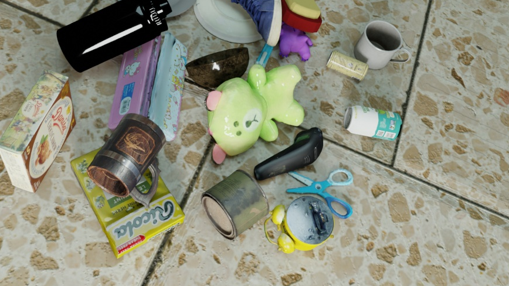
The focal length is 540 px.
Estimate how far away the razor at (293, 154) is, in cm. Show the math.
Opposite edges: (256, 180), (321, 130)
Real size across the view ~ 14.7 cm
Apparent size = sqrt((321 - 256)**2 + (180 - 130)**2) = 82 px
Depth = focal length * real size / apparent size = 540 * 14.7 / 82 = 96.8 cm
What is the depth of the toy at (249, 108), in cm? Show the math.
Opposite edges: (297, 67), (216, 162)
Real size across the view ~ 22.6 cm
Apparent size = sqrt((297 - 216)**2 + (162 - 67)**2) = 125 px
Depth = focal length * real size / apparent size = 540 * 22.6 / 125 = 97.6 cm
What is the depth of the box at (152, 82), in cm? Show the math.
Opposite edges: (170, 32), (110, 129)
Real size across the view ~ 20.9 cm
Apparent size = sqrt((170 - 110)**2 + (129 - 32)**2) = 114 px
Depth = focal length * real size / apparent size = 540 * 20.9 / 114 = 99.0 cm
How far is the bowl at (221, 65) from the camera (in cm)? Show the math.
Opposite edges: (188, 76), (249, 57)
Real size across the view ~ 11.9 cm
Apparent size = sqrt((249 - 188)**2 + (76 - 57)**2) = 64 px
Depth = focal length * real size / apparent size = 540 * 11.9 / 64 = 100.4 cm
